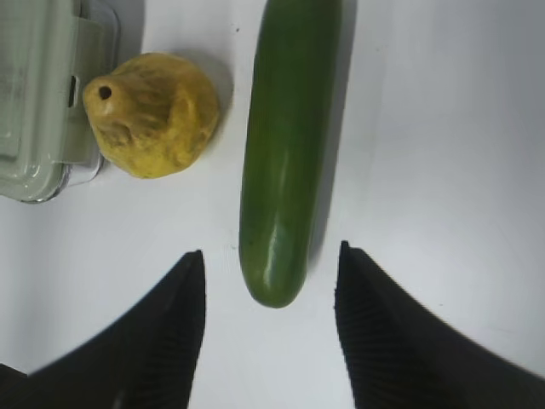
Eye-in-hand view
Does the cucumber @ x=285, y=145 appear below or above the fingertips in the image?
Above.
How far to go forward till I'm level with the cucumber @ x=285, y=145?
About 9.4 cm.
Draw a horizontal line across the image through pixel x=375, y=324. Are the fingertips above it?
Yes.
